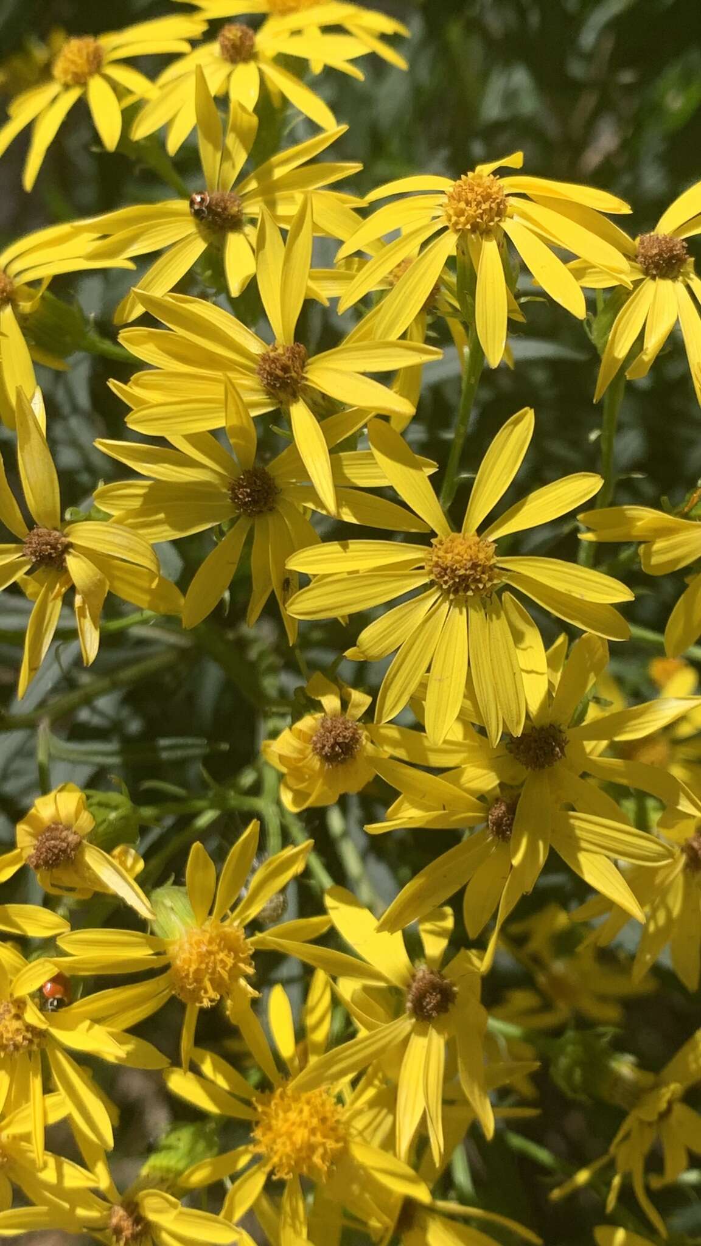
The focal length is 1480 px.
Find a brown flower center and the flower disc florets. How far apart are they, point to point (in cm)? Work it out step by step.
Brown flower center: at (463, 564), depth: about 18.1 cm
Flower disc florets: at (298, 1133), depth: about 19.3 cm
Gap in the image plane: about 7.7 cm
Depth gap = 19.3 - 18.1 = 1.2 cm
Distance = sqrt(gap in the image plane^2 + depth gap^2) = sqrt(7.7^2 + 1.2^2) = 7.8 cm
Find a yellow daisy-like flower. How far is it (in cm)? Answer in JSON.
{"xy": [459, 587], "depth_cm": 18.1}
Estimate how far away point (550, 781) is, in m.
0.182
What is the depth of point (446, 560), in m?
0.181
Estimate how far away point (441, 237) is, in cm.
18.7
